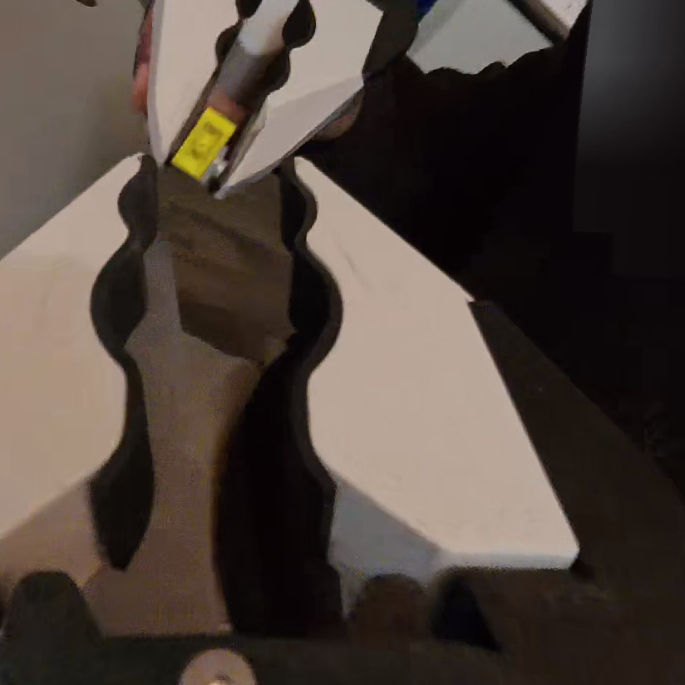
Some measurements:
Operator: Please tell me the depth of point (349, 39) as seen from the camera.
(A) 42.5 centimeters (B) 19.7 centimeters
Robot: (B)
Operator: I want the one farther from the camera, point (214, 7) or point (613, 548).
(A) point (214, 7) (B) point (613, 548)
Robot: (A)
Operator: What is the distance between the camera and point (230, 602)?
(A) 14.4 centimeters (B) 23.7 centimeters
Robot: (B)
